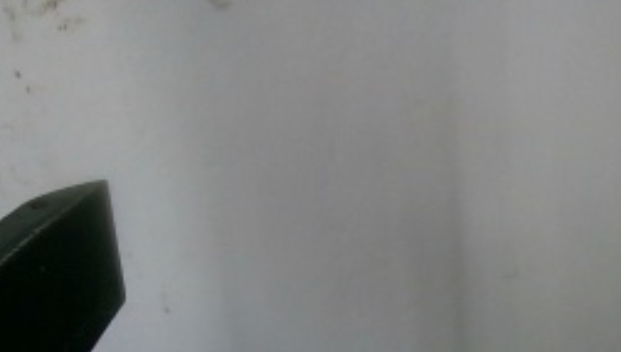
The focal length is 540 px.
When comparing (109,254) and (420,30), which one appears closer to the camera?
(109,254)

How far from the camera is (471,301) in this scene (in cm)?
22.8

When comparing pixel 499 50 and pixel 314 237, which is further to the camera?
pixel 314 237

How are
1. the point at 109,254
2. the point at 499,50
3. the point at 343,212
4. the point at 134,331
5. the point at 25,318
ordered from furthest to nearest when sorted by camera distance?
the point at 134,331 → the point at 343,212 → the point at 499,50 → the point at 109,254 → the point at 25,318

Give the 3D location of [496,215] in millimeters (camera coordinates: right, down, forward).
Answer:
(77, 16, 217)

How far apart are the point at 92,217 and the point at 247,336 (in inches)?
7.23

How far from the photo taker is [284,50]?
0.22 m

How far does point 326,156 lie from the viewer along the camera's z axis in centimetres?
22.6

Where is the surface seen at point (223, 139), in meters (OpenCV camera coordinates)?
(-0.038, -0.016, 0.234)

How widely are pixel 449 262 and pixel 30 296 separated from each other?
184 mm

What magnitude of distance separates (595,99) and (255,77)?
0.440ft

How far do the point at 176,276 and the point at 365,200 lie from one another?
0.10 meters

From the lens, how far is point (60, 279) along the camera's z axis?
77mm

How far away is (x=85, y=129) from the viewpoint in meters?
0.25

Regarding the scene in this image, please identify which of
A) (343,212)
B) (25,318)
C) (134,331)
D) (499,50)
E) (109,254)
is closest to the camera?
(25,318)

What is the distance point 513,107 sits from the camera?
0.21 m

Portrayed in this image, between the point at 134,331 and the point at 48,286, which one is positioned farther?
the point at 134,331

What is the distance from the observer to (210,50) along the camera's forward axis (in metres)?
0.23

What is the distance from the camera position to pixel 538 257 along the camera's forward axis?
21.8cm

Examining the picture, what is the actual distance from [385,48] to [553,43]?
6.3 cm

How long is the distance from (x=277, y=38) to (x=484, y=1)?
0.08 meters

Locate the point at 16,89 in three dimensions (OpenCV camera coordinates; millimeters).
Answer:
(-135, -40, 249)

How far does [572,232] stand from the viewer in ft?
0.70
